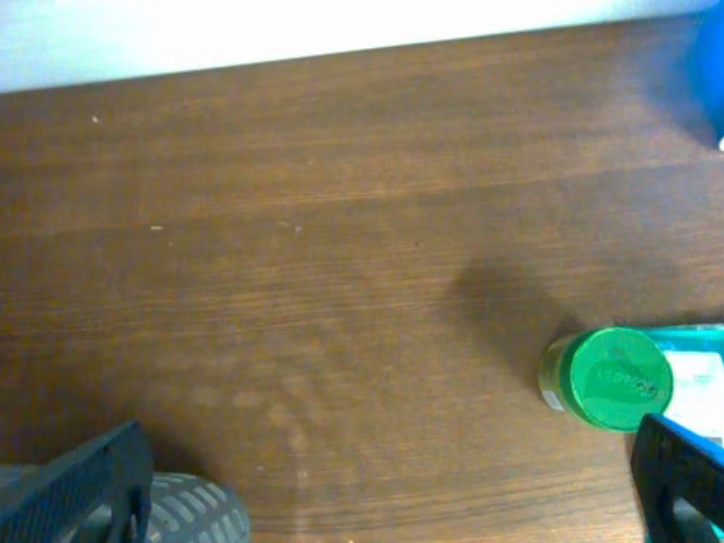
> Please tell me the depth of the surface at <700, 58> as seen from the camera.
0.427 meters.
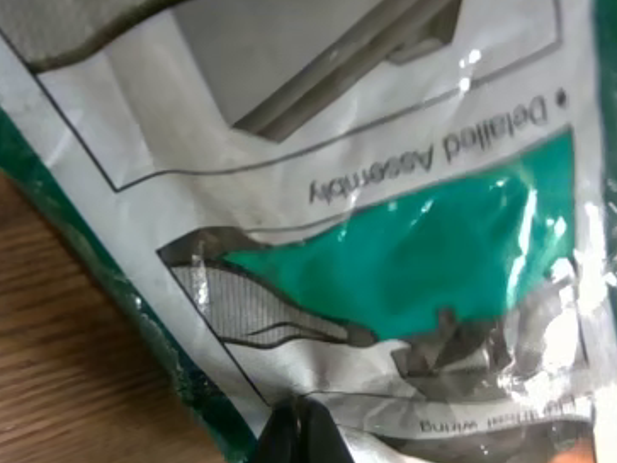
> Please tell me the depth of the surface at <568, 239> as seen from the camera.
0.092 meters.
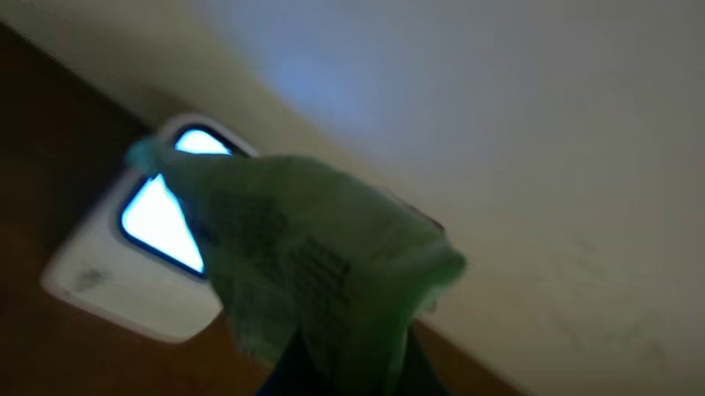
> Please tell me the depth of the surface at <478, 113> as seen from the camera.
0.230 meters.
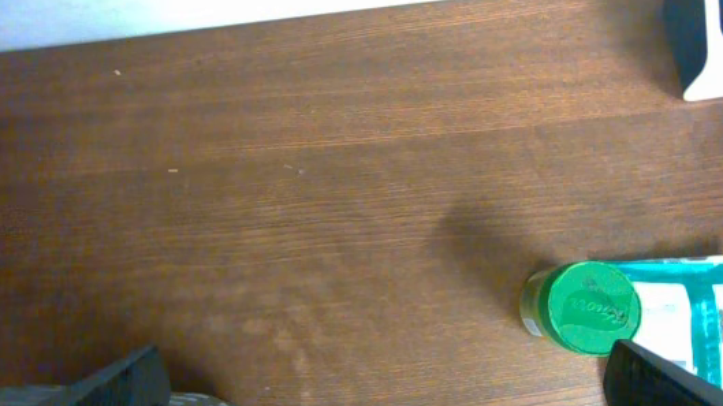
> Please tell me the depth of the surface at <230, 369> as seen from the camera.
0.401 meters.
